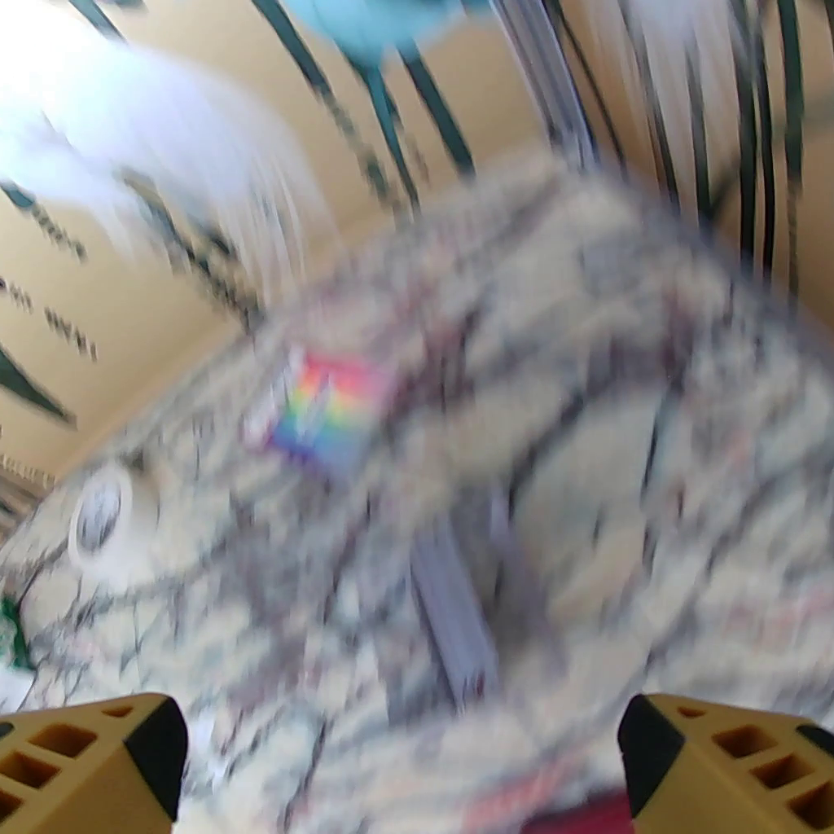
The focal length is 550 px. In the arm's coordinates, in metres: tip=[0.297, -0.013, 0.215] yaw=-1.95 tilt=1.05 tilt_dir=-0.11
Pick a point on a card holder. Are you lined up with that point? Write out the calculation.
Card holder: pixel (581, 814)
Where the gripper would land if lowered straight down: (582, 689)
Gap right in the image ~ -0.002 m
Gap up in the image ~ -0.076 m
Image right, in the arm's axes = (cos(yaw), sin(yaw)) = (cos(-1.95), sin(-1.95)) = (-0.370, -0.929)
Image up, in the arm's axes = (-sin(yaw), cos(yaw)) = (0.929, -0.370)
Move = gap right * image right + gap up * image up = -0.002 * (-0.370, -0.929) + (-0.076) * (0.929, -0.370) = (-0.070, 0.030) m
New position = tip + move = (0.297, -0.013) + (-0.070, 0.030) = (0.227, 0.017) m
Distance to move = sqrt((-0.070)**2 + 0.030**2) = 0.076 m
Lined up (within 0.02 m)? 0.076 >= 0.02, so no
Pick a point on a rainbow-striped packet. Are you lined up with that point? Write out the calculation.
Rainbow-striped packet: pixel (321, 409)
Where the gripper would land if lowered straight down: (582, 689)
Gap right in the image ~ -0.176 m
Gap up in the image ~ 0.218 m
Image right, in the arm's axes = (cos(yaw), sin(yaw)) = (cos(-1.95), sin(-1.95)) = (-0.370, -0.929)
Image up, in the arm's axes = (-sin(yaw), cos(yaw)) = (0.929, -0.370)
Move = gap right * image right + gap up * image up = -0.176 * (-0.370, -0.929) + 0.218 * (0.929, -0.370) = (0.268, 0.083) m
New position = tip + move = (0.297, -0.013) + (0.268, 0.083) = (0.565, 0.070) m
Distance to move = sqrt(0.268**2 + 0.083**2) = 0.281 m
Lined up (within 0.02 m)? 0.281 >= 0.02, so no
